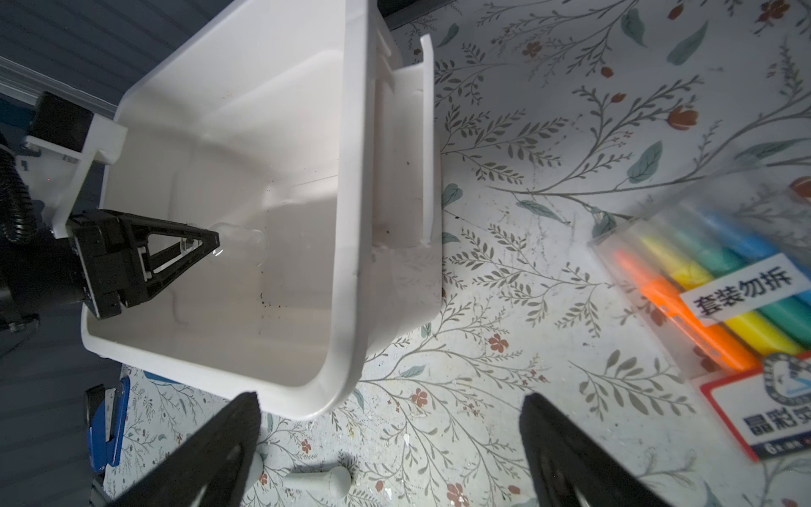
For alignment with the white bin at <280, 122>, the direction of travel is left.
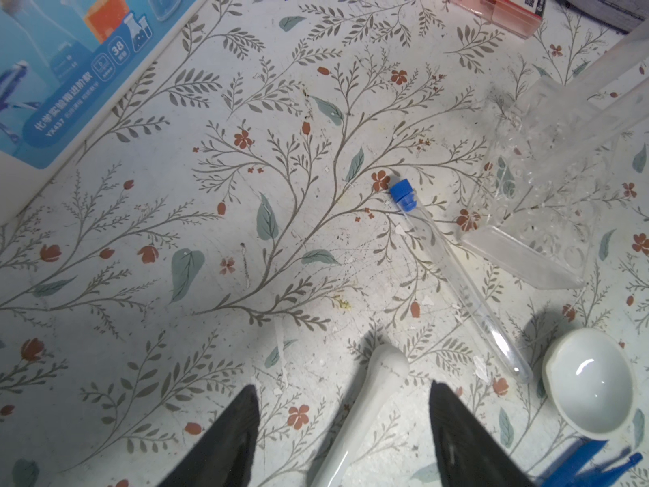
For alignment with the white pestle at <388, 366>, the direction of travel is right.
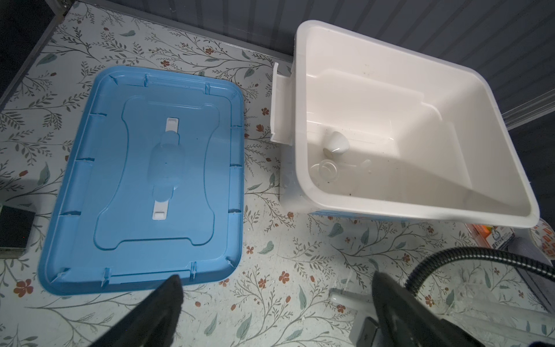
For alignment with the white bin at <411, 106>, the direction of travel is right.
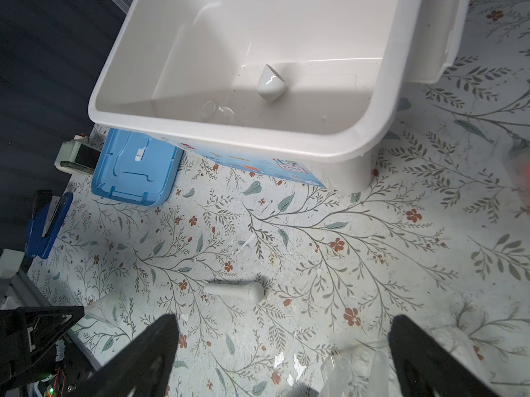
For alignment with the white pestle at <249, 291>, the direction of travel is left.
